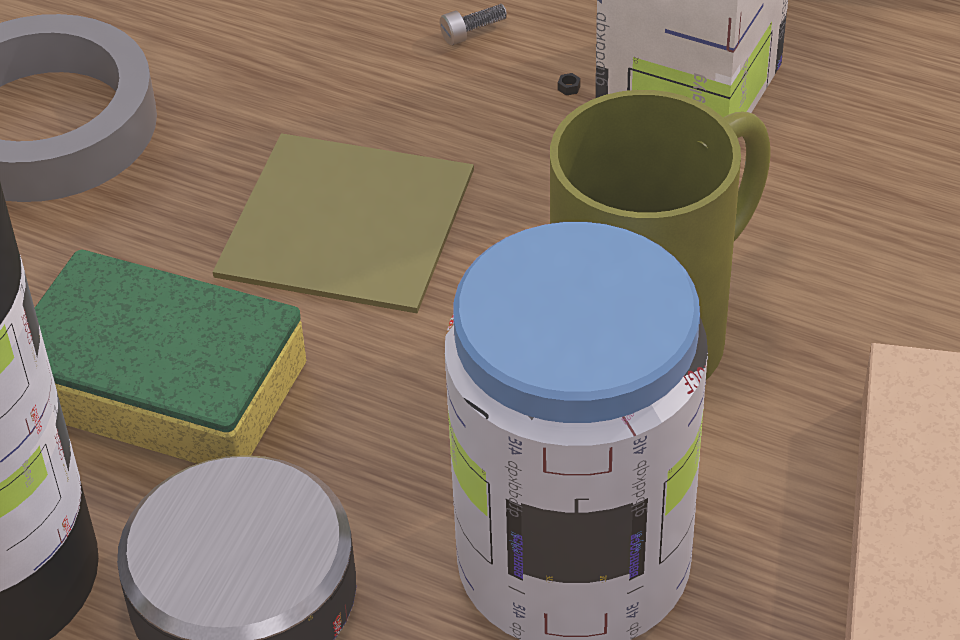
In the actual world, the spot at pixel (791, 383) is how far from the sponge seen at (167, 357)? (in inches) Round it.
Approximately 10 inches
Camera-wise, the bolt seen at (467, 23) or the sponge seen at (167, 357), which is closer?
The sponge
How far is the spot at pixel (750, 363) from me, looking through this camera? (in inches) Round it.
Approximately 33 inches
How far does the spot at pixel (495, 572) lie from the point of view of this shot? (in inches) Round it.
Approximately 29 inches
